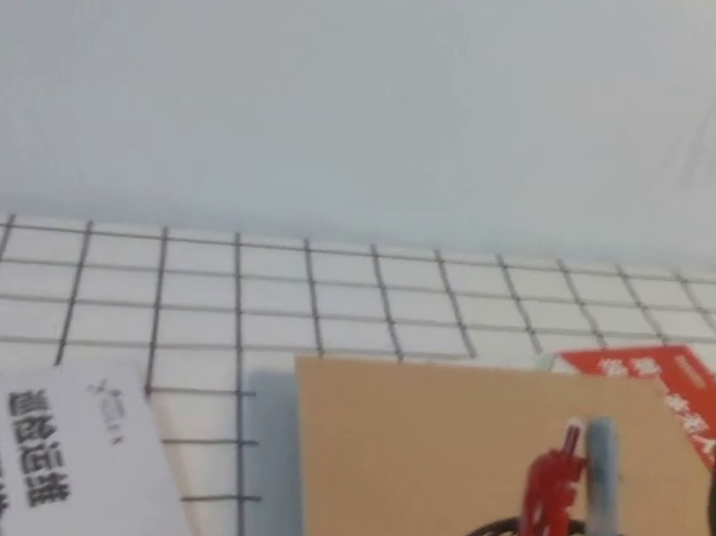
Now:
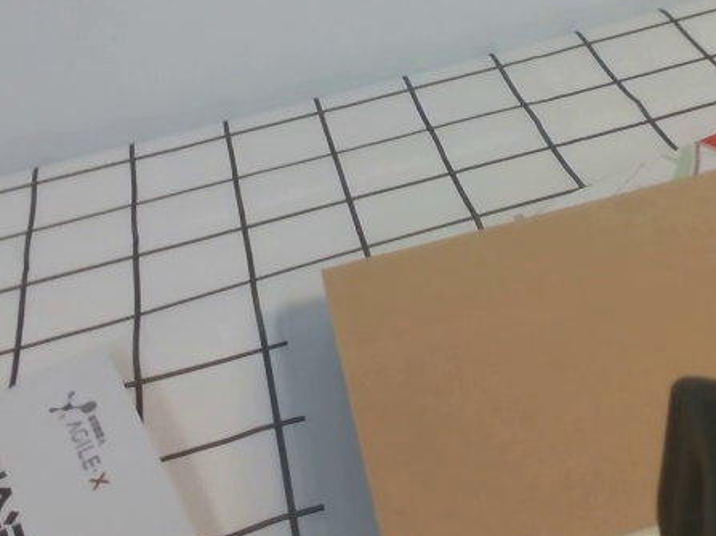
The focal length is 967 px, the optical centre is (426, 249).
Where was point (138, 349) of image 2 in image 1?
[151, 368]
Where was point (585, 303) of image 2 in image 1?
[460, 424]
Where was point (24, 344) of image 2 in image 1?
[68, 341]
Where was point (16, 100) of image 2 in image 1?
[102, 171]
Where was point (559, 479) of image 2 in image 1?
[420, 515]
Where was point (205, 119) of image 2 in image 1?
[221, 227]
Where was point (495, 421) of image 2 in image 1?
[389, 474]
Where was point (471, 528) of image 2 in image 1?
[362, 526]
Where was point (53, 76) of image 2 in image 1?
[135, 164]
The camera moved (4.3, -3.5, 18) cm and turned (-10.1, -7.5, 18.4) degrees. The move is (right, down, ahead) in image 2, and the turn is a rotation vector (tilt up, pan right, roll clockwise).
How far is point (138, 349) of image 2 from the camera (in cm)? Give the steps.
Same point in image 1: (151, 368)
Lens distortion: small
Without the rotation = (151, 368) rotated by (10.1, 7.5, -18.4) degrees = (307, 257)
Shift in x = 307 - 138 = 169 px
Pixels from centre = 307 - 426 = -119 px
Depth = (focal length * move right - pixels from centre * move ahead) / shift = (967 * 4.3 - (-119) * 18) / 169 = (4158.1 - (-2142)) / 169 = 6300.1 / 169 = 37.3 cm
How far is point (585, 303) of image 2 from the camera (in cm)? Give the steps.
Same point in image 1: (460, 424)
Lens distortion: small
Without the rotation = (460, 424) rotated by (10.1, 7.5, -18.4) degrees = (612, 216)
Shift in y = 216 - 303 = -87 px
Pixels from centre = 216 - 249 = -33 px
Depth = (focal length * move down - pixels from centre * move ahead) / shift = (967 * (-3.5) - (-33) * 18) / (-87) = (-3384.5 - (-594)) / (-87) = -2790.5 / (-87) = 32.1 cm
